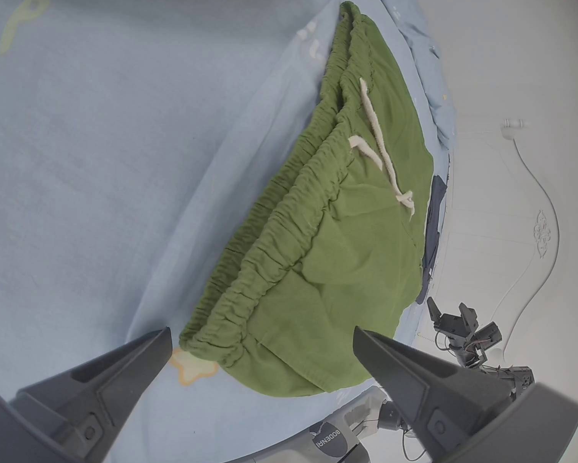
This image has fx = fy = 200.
pixel (297, 329) observed depth = 0.12m
pixel (176, 232) camera depth = 0.08m
farther from camera (pixel (151, 75) vs pixel (401, 95)) = pixel (401, 95)
depth reading for pixel (286, 102) = 0.12m
pixel (375, 360) camera depth = 0.08m
camera depth of pixel (364, 103) = 0.14m
d(pixel (297, 329), pixel (176, 232)) = 0.09m
Distance (pixel (364, 103), pixel (375, 360)) = 0.18m
